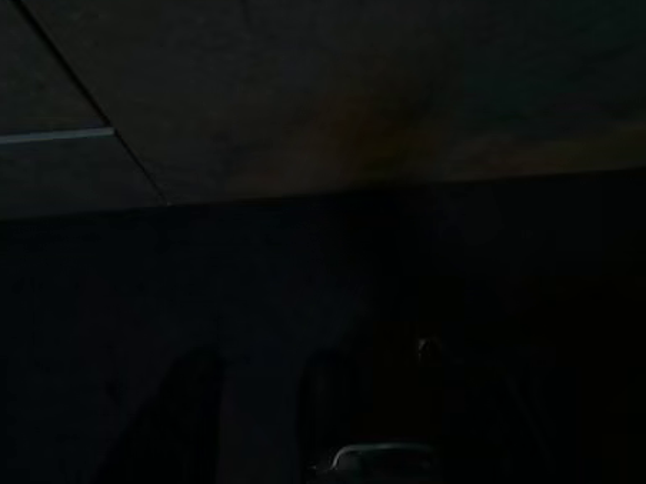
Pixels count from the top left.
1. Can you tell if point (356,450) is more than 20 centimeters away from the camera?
yes
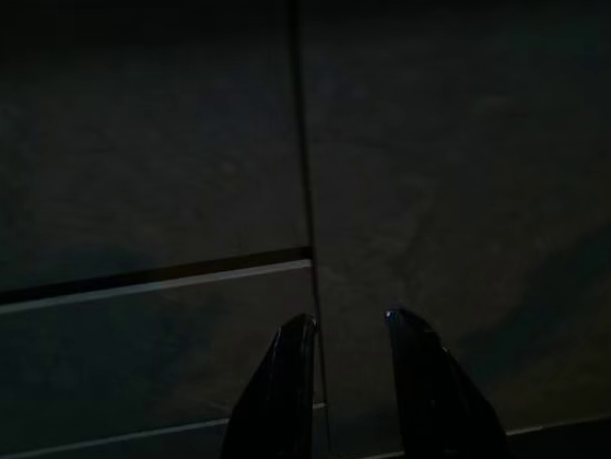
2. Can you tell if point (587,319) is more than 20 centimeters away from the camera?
yes
